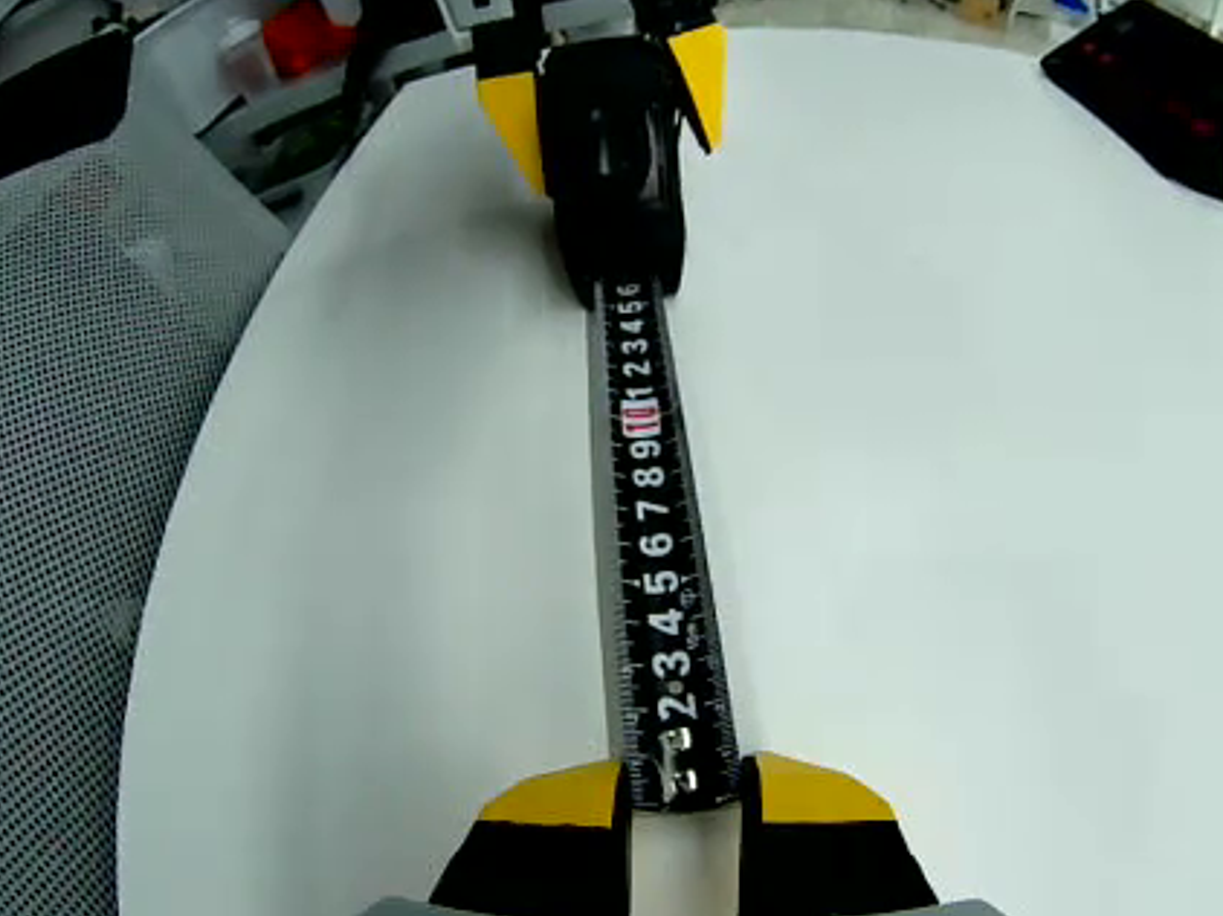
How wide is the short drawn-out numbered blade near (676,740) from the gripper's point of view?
0.023 meters
